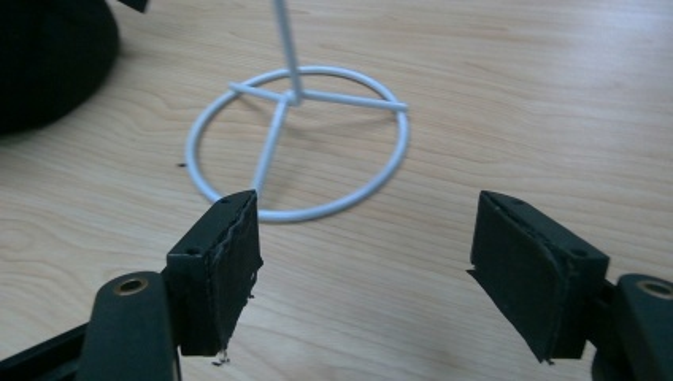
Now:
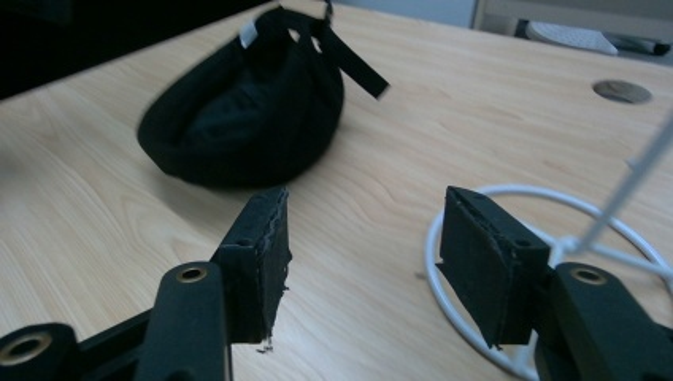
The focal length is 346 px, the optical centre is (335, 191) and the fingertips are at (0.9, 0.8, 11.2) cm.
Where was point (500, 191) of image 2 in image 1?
[272, 77]
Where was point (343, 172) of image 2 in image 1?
[122, 95]
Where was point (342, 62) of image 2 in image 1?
out of view
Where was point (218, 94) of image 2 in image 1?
out of view
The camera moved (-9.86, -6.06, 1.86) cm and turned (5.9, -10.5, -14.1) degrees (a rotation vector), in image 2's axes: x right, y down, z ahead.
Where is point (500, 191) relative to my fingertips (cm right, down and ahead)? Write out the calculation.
In image 1: (272, 77)
Lens distortion: small
Corrected for the turn = (272, 77) rotated by (-5.9, 10.5, 14.1) degrees = (361, 112)
Shift in x = 361 − 500 = -139 px
Pixels from centre = 361 − 335 = 26 px
Depth = (focal length × move right − pixels from centre × move ahead) / shift = (346 × (-9.86) − 26 × 1.86) / (-139) = (-3411.56 − 48.36) / (-139) = -3459.92 / (-139) = 24.9 cm
Right of the camera = (x − centre x) × depth / focal length = (500 − 335) × 24.9 / 346 = 11.9 cm
Down from the camera = (y − centre y) × depth / focal length = (191 − 191) × 24.9 / 346 = 0.0 cm
From the fingertips = (right, down, depth) − fingertips = (11.9, 0.0, 24.9) − (0.9, 0.8, 11.2) = (11.0, -0.8, 13.7) cm
Between the fingers? no
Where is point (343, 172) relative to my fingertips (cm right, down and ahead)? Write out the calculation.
In image 1: (122, 95)
Lens distortion: small
Corrected for the turn = (122, 95) rotated by (-5.9, 10.5, 14.1) degrees = (227, 102)
Shift in x = 227 − 343 = -116 px
Pixels from centre = 227 − 335 = -108 px
Depth = (focal length × move right − pixels from centre × move ahead) / shift = (346 × (-9.86) − (-108) × 1.86) / (-116) = (-3411.56 − (-200.88)) / (-116) = -3210.68 / (-116) = 27.7 cm
Right of the camera = (x − centre x) × depth / focal length = (343 − 335) × 27.7 / 346 = 0.6 cm
Down from the camera = (y − centre y) × depth / focal length = (172 − 191) × 27.7 / 346 = -1.5 cm
From the fingertips = (right, down, depth) − fingertips = (0.6, -1.5, 27.7) − (0.9, 0.8, 11.2) = (-0.3, -2.3, 16.5) cm
Between the fingers? no
